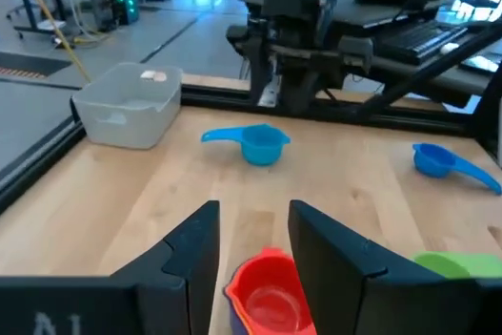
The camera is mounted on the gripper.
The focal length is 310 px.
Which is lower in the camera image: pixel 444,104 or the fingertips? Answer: The fingertips
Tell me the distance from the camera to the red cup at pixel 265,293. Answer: 11.5 in
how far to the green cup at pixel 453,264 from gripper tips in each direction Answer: 8.9 in right, then 5.9 in down, then 6.6 in forward
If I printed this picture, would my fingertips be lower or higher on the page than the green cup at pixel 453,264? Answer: Higher
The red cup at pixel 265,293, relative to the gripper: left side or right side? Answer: Right
